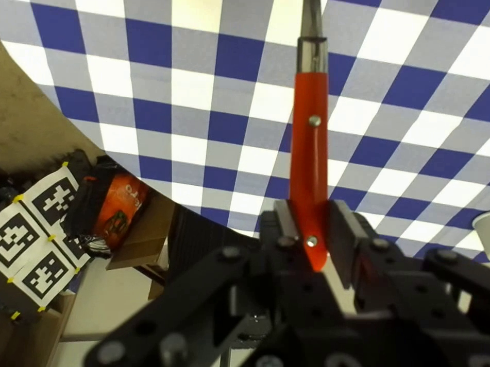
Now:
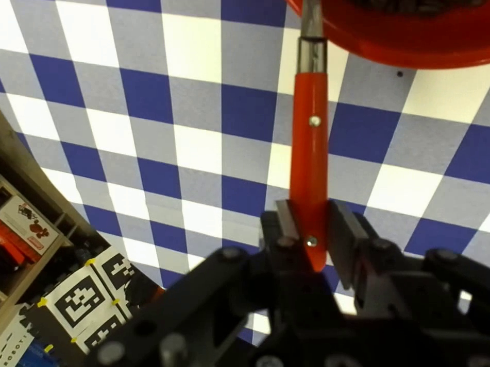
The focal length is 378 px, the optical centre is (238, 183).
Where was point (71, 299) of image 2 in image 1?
[2, 238]
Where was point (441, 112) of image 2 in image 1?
out of view
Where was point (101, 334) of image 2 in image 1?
[39, 271]
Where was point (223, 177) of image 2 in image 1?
[219, 40]
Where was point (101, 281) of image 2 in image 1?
[33, 218]
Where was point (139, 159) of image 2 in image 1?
[127, 23]
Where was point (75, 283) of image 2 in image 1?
[4, 222]
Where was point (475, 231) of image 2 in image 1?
[443, 78]
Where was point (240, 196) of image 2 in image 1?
[234, 61]
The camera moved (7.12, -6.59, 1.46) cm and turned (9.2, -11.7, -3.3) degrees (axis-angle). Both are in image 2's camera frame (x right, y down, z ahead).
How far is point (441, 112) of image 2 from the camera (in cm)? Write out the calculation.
In image 1: out of view, so can't triangulate
Depth by eye ≈ 23.5 cm
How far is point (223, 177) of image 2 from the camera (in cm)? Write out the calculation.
In image 1: (219, 40)
Lens distortion: small
Corrected for the turn = (219, 40) rotated by (-9.2, 11.7, 3.3) degrees = (302, 106)
Shift in x = 302 - 223 = 79 px
Pixels from centre = 302 - 238 = 64 px
Depth = (focal length × move right - pixels from centre × move ahead) / shift = (378 × 7.12 - 64 × 1.46) / 79 = (2691.36 - 93.44) / 79 = 2597.92 / 79 = 32.9 cm
